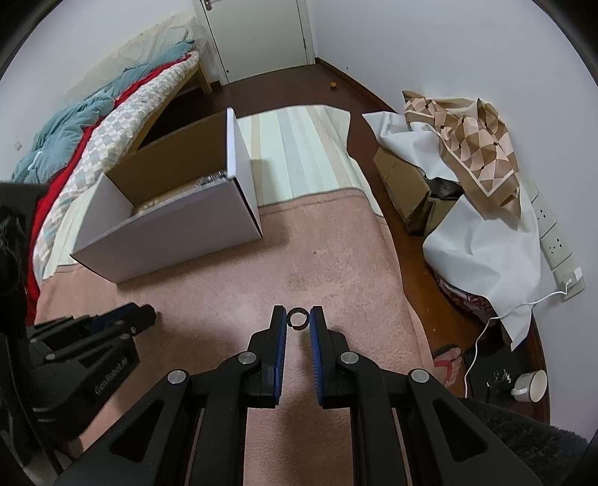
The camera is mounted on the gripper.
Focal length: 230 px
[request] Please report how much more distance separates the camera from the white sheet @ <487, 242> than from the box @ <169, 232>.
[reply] ~10.4 inches
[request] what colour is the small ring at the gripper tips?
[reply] black
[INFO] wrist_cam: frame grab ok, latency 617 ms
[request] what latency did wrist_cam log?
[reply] 617 ms
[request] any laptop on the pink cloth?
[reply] no
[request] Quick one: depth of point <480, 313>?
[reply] ~16.4 inches
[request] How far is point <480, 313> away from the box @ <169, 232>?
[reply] ~24.7 inches
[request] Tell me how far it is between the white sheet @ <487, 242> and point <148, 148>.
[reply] ~26.6 inches
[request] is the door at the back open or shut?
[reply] shut
